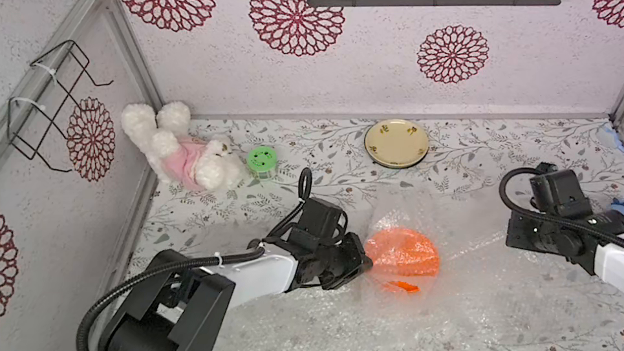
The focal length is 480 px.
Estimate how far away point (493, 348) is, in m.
0.868
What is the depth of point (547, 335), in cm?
88.4
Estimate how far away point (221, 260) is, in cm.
53.6
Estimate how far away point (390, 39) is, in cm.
111.0
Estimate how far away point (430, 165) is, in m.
1.136
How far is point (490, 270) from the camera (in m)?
0.952
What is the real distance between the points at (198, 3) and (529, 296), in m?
0.907
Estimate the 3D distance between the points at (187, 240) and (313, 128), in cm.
40.5
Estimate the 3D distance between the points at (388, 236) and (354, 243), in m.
0.149
